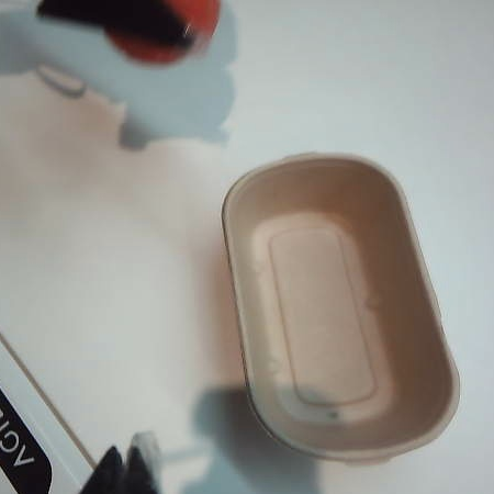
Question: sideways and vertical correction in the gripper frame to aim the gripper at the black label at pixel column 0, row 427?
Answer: left 11.3 centimeters; down 19.2 centimeters

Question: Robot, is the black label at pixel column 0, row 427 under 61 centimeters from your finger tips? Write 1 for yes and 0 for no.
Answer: 1

